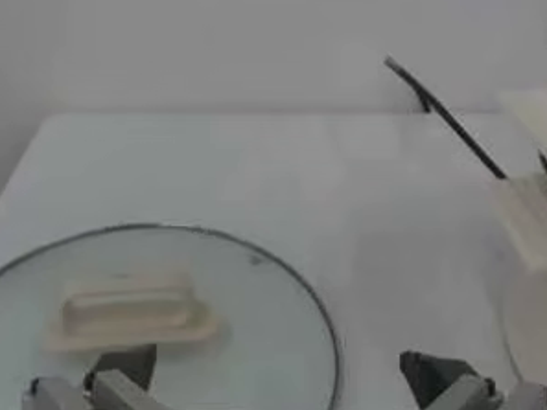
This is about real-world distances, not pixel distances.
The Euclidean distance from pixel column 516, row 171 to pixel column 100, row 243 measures 42 cm.
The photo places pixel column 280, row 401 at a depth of 38 cm.
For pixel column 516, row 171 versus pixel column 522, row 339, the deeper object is pixel column 516, row 171.
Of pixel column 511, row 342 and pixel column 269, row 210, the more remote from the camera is pixel column 269, row 210.
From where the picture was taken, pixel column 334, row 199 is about 57 cm away.
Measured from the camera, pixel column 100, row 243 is 49 cm away.
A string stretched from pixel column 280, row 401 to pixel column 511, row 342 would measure 17 cm.
